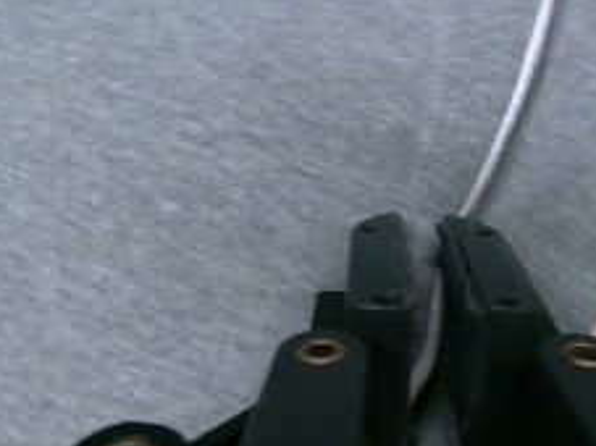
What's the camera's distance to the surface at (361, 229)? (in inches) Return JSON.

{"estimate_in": 4}

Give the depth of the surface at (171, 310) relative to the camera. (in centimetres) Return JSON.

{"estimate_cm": 11}

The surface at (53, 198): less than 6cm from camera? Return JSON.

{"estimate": false}

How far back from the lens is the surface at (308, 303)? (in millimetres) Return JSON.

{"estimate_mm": 104}

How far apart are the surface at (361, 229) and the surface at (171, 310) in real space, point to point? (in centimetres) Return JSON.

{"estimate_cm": 4}

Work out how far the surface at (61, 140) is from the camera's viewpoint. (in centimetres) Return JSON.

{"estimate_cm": 14}

